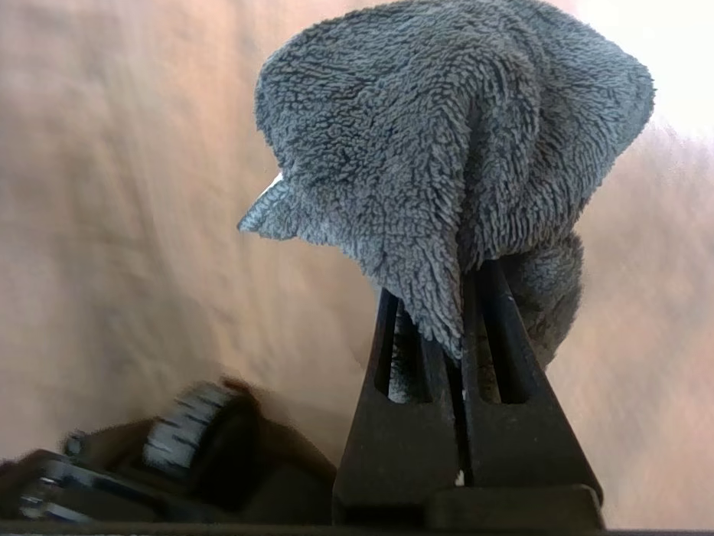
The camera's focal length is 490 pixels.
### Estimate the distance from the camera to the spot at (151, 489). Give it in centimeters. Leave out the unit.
49.6

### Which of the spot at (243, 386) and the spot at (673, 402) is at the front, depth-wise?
spot at (673, 402)

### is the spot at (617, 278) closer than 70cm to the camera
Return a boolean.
True

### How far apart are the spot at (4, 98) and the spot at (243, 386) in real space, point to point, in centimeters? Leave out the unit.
39.7

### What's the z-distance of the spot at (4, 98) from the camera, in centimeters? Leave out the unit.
52.2

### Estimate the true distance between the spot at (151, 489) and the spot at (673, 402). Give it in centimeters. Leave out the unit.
50.9

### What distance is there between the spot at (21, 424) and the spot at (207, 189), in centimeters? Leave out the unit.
54.8

